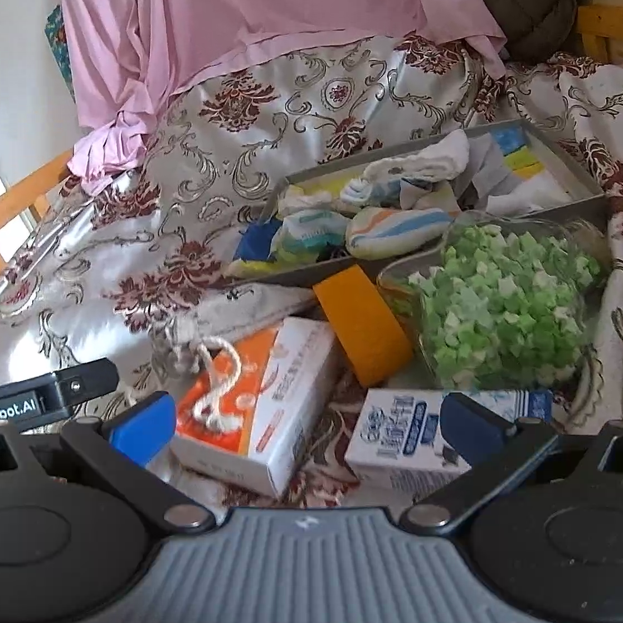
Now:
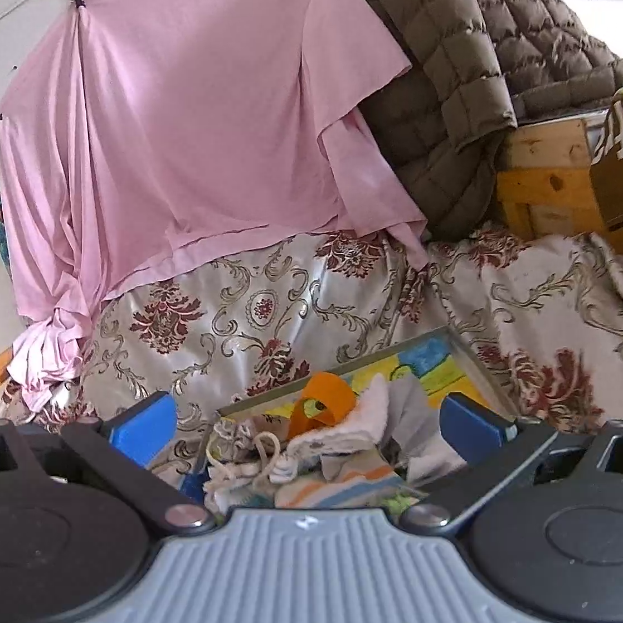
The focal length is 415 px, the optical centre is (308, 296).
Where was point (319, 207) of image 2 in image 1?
[397, 19]
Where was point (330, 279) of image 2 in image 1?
[407, 72]
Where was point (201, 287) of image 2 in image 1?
[275, 75]
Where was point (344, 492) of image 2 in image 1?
[421, 218]
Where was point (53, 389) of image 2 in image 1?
[114, 177]
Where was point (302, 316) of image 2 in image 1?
[378, 98]
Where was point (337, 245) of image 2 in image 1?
[416, 45]
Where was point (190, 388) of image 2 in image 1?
[259, 159]
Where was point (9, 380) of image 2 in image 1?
[68, 177]
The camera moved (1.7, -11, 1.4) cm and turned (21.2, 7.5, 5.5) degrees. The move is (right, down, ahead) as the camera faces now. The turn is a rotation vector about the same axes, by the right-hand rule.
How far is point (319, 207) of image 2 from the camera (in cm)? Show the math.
In image 1: (397, 19)
Lens distortion: too large to triangulate
Estimated depth ≈ 103.2 cm
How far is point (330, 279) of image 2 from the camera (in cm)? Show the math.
In image 1: (407, 72)
Lens distortion: too large to triangulate
Estimated depth ≈ 69.9 cm
